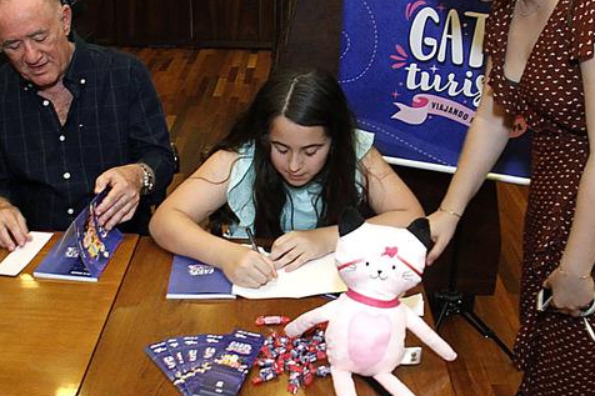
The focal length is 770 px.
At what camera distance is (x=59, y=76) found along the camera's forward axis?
203cm

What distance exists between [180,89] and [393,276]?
5137 millimetres

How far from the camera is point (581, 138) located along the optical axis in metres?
1.53

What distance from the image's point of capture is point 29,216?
7.03 feet

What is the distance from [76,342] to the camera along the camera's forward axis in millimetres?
1371

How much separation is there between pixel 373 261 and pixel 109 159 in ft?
3.83

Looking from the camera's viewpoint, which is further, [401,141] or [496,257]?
[496,257]

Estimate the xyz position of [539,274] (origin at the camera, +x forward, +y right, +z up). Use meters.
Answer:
(1.72, 0.53, -0.17)

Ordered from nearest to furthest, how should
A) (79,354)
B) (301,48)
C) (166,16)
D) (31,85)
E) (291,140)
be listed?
(79,354) < (291,140) < (31,85) < (301,48) < (166,16)

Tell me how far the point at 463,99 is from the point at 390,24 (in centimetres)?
31

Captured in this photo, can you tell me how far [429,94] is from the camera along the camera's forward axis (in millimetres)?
2297

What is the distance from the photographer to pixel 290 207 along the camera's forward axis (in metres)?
1.86

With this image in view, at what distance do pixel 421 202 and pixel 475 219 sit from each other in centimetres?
25

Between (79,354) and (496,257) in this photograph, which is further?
(496,257)

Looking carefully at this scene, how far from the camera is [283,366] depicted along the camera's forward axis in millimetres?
1307

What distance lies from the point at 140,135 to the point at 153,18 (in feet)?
17.6

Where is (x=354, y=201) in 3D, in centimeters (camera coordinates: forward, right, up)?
(181, 13, -1)

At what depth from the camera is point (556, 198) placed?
5.28 feet

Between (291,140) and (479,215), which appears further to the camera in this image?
(479,215)

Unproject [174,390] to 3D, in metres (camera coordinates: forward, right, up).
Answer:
(1.25, -0.20, -0.31)

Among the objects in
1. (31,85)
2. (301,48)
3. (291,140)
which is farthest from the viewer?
(301,48)

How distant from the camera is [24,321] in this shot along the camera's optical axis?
4.69 ft

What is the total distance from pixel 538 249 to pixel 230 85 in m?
4.76
